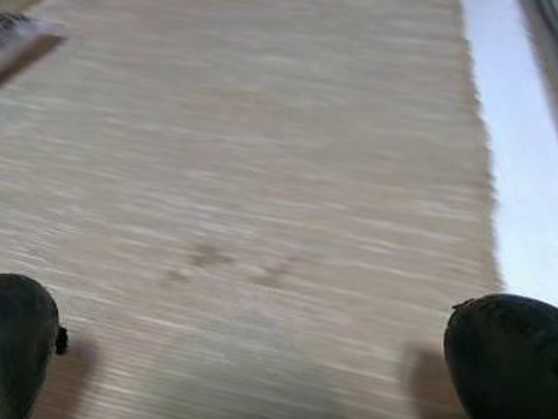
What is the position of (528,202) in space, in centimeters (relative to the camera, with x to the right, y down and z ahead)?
(7.1, -0.2, 18.9)

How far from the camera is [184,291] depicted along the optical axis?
146 mm

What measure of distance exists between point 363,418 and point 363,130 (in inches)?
4.58

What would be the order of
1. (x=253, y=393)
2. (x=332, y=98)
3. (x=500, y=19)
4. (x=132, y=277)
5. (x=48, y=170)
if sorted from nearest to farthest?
(x=253, y=393)
(x=132, y=277)
(x=48, y=170)
(x=332, y=98)
(x=500, y=19)

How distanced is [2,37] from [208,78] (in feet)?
0.258

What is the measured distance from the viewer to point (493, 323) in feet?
0.304

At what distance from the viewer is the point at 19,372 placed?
8.1 centimetres

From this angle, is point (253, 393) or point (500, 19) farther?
point (500, 19)

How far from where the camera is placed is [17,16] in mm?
240

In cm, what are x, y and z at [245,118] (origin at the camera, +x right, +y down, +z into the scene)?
(-1.2, -3.1, 21.8)

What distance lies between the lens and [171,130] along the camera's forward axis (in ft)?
0.682

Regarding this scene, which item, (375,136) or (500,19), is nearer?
(375,136)

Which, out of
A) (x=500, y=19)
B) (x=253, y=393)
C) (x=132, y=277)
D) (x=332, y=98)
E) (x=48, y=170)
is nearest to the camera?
(x=253, y=393)

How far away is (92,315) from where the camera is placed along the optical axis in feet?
0.449

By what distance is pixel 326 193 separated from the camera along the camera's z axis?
0.602ft

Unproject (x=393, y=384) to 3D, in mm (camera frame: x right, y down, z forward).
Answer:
(23, 36, 128)

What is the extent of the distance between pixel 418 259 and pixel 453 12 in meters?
0.191

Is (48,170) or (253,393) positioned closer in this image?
(253,393)

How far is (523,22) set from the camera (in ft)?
1.012

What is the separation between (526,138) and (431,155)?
0.037 m

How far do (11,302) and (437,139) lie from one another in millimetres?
162

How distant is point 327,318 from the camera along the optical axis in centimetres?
14.2
